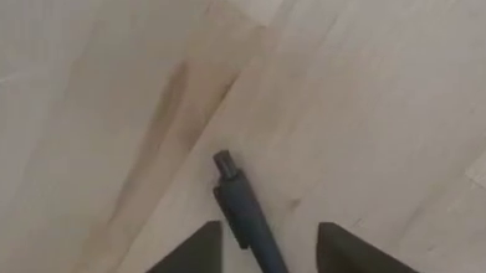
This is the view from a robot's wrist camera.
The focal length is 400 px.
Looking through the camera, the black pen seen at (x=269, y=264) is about 160 mm away.
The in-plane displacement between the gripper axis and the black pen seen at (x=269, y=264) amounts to 6 mm to the right and 31 mm down.
